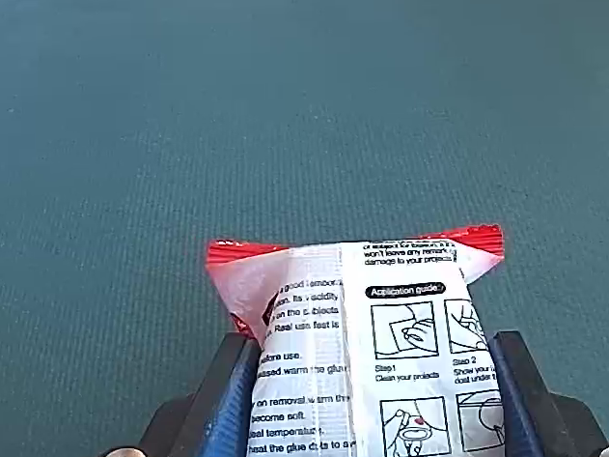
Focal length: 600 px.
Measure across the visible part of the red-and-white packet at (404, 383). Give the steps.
Real size ~ 4.3 cm
Opposite edges: (254, 392), (495, 378)
Size in the image = sqrt((495 - 254)**2 + (392 - 378)**2) = 241 px
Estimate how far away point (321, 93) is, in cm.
24.8
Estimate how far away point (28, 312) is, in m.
0.17
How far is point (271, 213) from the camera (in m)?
0.20
